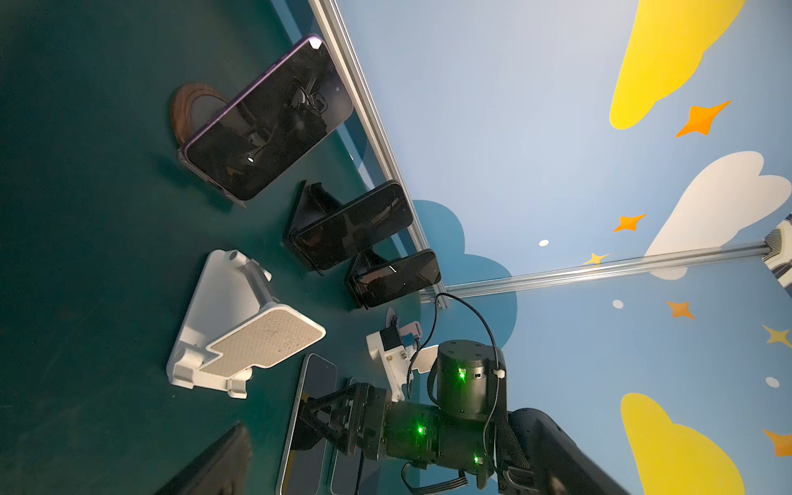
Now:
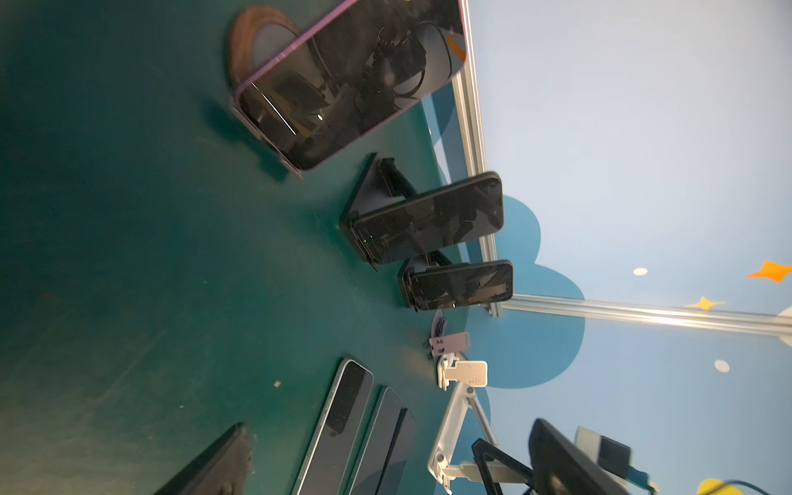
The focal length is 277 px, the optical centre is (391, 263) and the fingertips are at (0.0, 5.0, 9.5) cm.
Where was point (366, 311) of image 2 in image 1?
[319, 312]
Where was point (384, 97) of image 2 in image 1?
[299, 138]
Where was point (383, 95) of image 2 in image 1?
[297, 137]
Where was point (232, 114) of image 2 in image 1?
[182, 165]
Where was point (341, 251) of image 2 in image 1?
[288, 263]
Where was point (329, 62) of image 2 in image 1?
[254, 115]
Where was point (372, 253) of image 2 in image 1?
[314, 261]
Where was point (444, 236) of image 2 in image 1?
[369, 236]
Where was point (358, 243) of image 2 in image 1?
[301, 254]
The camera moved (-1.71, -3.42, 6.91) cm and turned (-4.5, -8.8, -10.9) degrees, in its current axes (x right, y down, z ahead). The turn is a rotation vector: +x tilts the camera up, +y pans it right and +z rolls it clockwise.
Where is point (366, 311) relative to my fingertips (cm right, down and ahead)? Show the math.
Same point in image 1: (319, 312)
Lens distortion: small
Without the rotation = (319, 312) rotated by (4.5, 8.8, 10.9) degrees = (358, 279)
Shift in y = 279 - 311 = -32 px
Pixels from centre = 279 - 263 = 16 px
Depth = (focal length * move down - pixels from centre * move ahead) / shift = (277 * (-3.42) - 16 * 6.91) / (-32) = (-947.34 - 110.56) / (-32) = -1057.9 / (-32) = 33.1 cm
Right of the camera: about -3.0 cm
Down from the camera: about 5.4 cm
From the fingertips = (right, down, depth) - fingertips = (-3.0, 5.4, 33.1) - (0.0, 5.0, 9.5) = (-3.0, 0.4, 23.6) cm
Would closing now pinch that exact spot? no
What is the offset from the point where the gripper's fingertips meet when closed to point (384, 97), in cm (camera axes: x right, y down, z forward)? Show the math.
Same point in image 1: (299, 138)
Lens distortion: small, but non-square pixels can throw off triangulation
Depth: about 17.9 cm
Right of the camera: about -0.4 cm
Down from the camera: about -10.1 cm
From the fingertips = (right, down, depth) - fingertips = (-0.4, -10.1, 17.9) - (0.0, 5.0, 9.5) = (-0.4, -15.1, 8.4) cm
Would closing now pinch that exact spot? no
